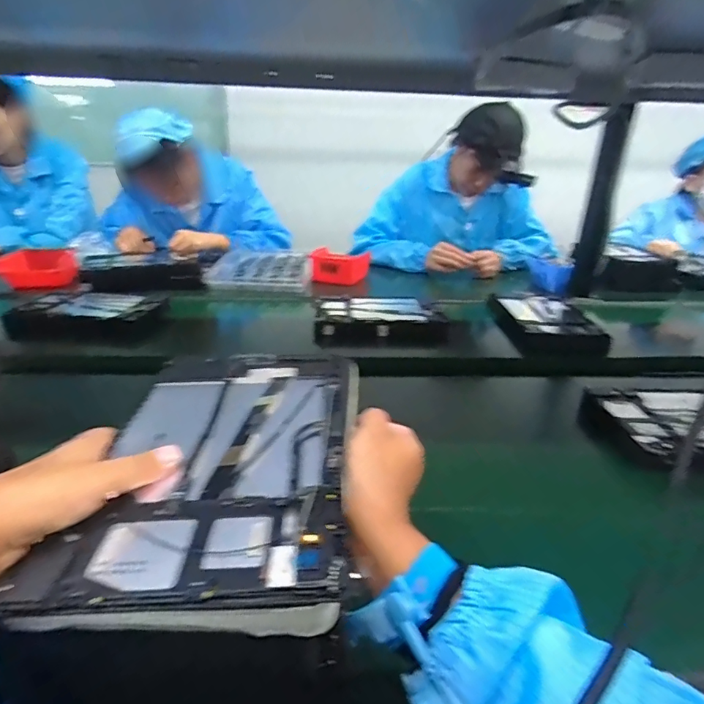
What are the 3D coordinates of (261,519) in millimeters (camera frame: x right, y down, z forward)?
(-46, 85, 235)

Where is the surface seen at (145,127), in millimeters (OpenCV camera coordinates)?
(-506, -549, 1137)

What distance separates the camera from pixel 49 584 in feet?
0.665

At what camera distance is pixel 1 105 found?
1122 millimetres

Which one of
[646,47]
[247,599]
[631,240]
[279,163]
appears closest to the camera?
[247,599]

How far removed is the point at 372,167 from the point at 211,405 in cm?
172.4

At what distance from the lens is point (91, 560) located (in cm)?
21.5

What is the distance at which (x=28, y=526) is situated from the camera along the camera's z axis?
0.210 metres

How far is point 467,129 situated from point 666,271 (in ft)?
1.926

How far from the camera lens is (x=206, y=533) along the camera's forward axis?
0.751 ft

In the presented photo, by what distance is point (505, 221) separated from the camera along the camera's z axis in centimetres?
130.2

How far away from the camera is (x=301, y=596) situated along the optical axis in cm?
19.8

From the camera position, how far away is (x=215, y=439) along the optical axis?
0.300 metres

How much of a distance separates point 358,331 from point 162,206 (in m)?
0.798

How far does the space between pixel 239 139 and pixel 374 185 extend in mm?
652

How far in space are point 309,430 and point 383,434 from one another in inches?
1.91

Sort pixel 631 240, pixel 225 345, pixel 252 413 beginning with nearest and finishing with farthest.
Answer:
pixel 252 413 → pixel 225 345 → pixel 631 240

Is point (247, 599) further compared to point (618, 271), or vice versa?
point (618, 271)

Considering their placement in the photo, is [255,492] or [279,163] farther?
[279,163]

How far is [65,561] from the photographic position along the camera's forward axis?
0.702 feet

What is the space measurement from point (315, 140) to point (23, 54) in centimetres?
122.7

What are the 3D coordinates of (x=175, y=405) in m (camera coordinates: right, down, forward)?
(-0.129, 0.039, 0.339)

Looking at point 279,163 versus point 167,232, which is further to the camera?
point 279,163
